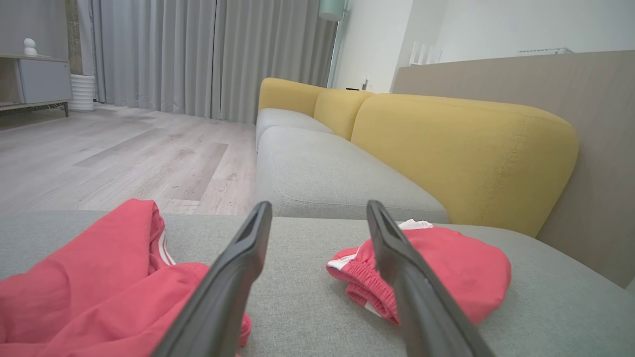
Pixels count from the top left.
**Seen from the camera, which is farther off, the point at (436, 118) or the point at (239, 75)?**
Farther: the point at (239, 75)

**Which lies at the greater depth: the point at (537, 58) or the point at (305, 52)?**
That's the point at (305, 52).

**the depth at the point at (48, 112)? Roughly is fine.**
Its depth is about 2.1 m.

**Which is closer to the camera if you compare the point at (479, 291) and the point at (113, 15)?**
The point at (479, 291) is nearer.

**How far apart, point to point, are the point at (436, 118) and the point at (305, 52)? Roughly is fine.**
About 2.9 m.

